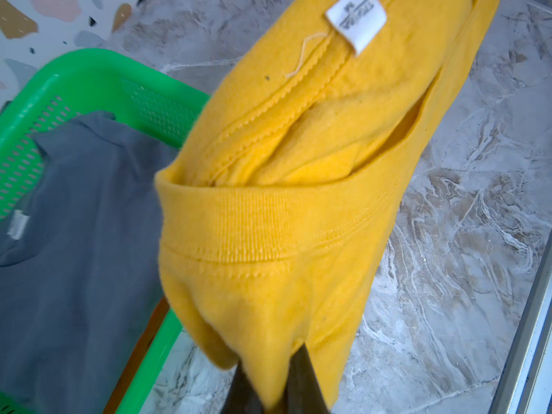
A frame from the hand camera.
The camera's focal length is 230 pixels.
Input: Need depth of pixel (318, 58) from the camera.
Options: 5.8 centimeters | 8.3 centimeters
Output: 8.3 centimeters
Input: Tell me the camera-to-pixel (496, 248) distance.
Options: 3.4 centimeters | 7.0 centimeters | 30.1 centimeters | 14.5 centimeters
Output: 30.1 centimeters
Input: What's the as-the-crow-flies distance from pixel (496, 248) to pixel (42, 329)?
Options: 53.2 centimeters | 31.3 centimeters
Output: 53.2 centimeters
